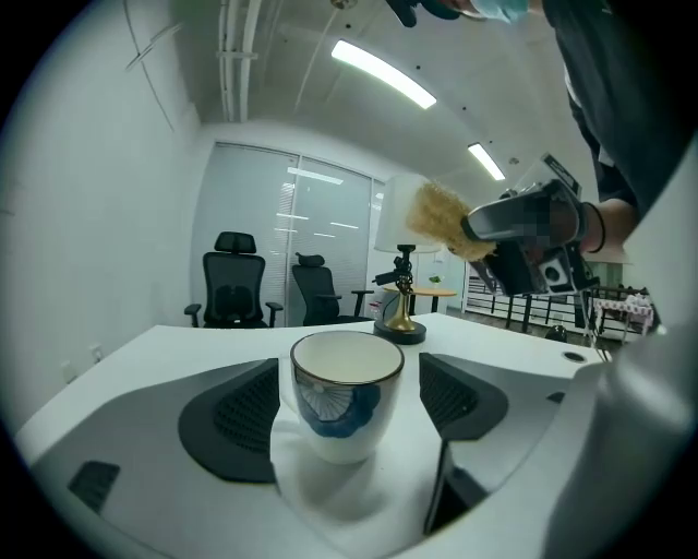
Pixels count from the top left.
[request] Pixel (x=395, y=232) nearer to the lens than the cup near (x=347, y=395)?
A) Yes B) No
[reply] B)
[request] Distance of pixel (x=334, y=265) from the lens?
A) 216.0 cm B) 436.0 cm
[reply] A)
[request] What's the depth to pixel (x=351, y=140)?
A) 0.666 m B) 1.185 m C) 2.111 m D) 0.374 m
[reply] C)
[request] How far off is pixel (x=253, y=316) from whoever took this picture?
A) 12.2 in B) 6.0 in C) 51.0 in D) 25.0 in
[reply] C)
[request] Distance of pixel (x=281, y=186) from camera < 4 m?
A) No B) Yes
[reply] B)
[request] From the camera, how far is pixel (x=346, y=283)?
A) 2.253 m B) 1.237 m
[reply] A)
